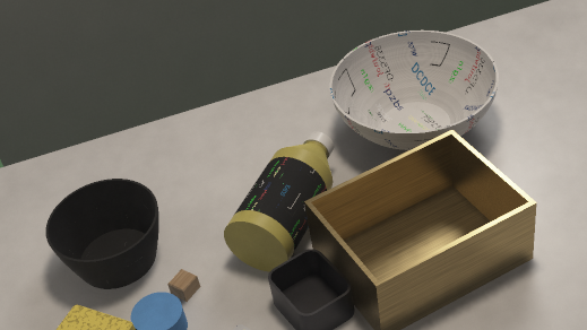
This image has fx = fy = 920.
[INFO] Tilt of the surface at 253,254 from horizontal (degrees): 90
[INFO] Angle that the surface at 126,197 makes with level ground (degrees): 76
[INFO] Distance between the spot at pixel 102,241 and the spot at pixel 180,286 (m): 0.127
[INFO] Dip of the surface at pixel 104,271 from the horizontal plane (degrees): 76
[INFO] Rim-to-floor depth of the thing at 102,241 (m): 0.057
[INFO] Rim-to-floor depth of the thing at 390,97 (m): 0.062
